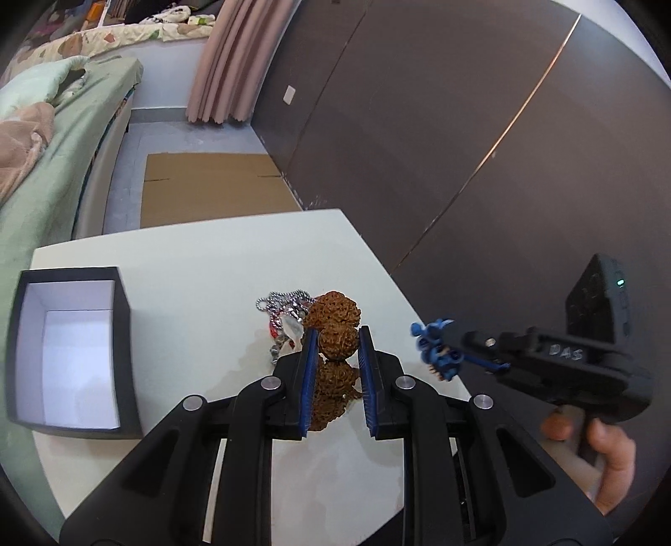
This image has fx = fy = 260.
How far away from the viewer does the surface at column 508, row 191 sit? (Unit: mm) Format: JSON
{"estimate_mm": 486}
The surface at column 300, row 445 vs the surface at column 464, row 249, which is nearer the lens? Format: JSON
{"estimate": "surface at column 300, row 445"}
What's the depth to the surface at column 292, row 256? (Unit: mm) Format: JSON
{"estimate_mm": 301}
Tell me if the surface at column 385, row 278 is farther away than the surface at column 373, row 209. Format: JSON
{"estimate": false}
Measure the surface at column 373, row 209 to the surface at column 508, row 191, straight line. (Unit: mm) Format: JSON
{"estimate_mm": 438}
